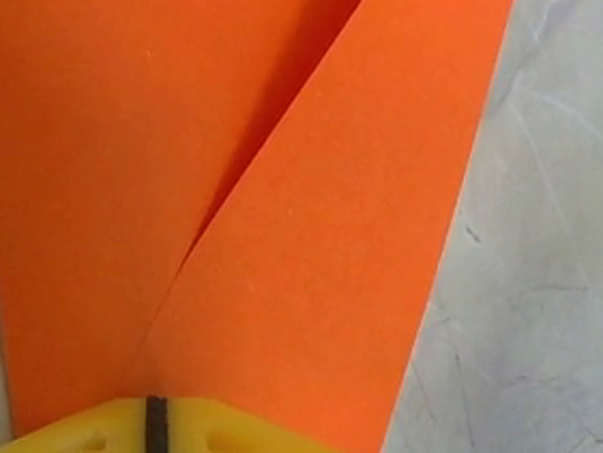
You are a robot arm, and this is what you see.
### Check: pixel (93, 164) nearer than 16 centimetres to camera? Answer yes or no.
Yes.

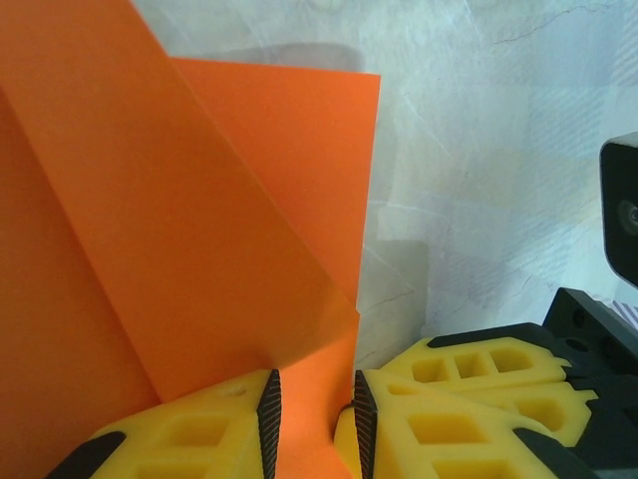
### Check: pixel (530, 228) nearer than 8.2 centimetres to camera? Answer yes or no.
No.

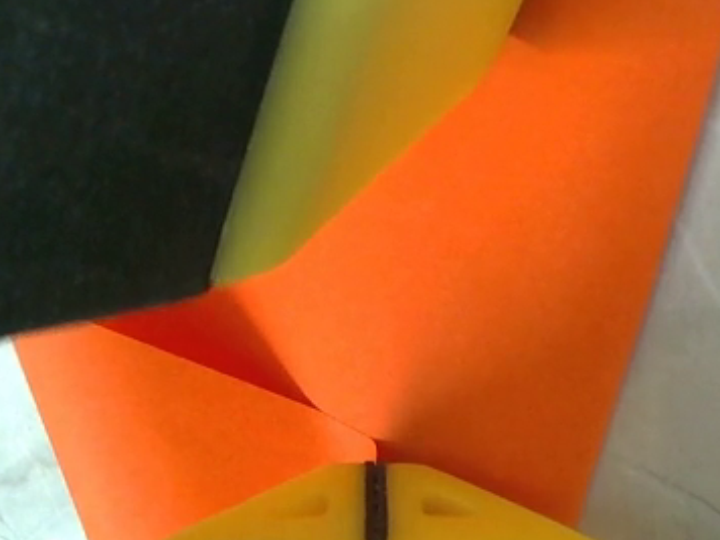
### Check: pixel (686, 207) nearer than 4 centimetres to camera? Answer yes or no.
No.

